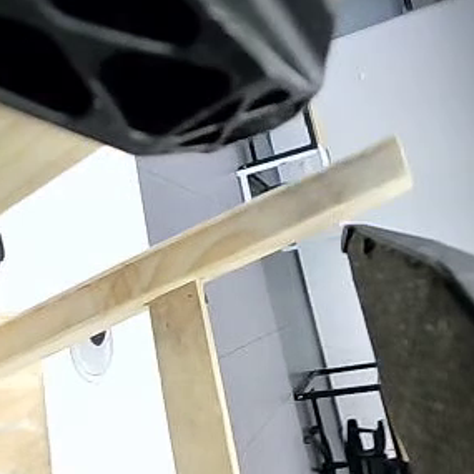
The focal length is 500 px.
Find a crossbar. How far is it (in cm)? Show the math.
Pixel: (212, 248)
Opposite edges: (172, 238), (193, 282)
Size in the image = √((193 - 172)² + (282 - 238)²) = 49 px
Actual size ≈ 1.4 cm
Distance from the camera = focal length × actual size / size in the image = 500 × 1.4 / 49 = 14.3 cm
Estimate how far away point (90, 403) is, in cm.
37.4
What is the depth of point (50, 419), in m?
0.329
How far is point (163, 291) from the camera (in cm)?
15.0
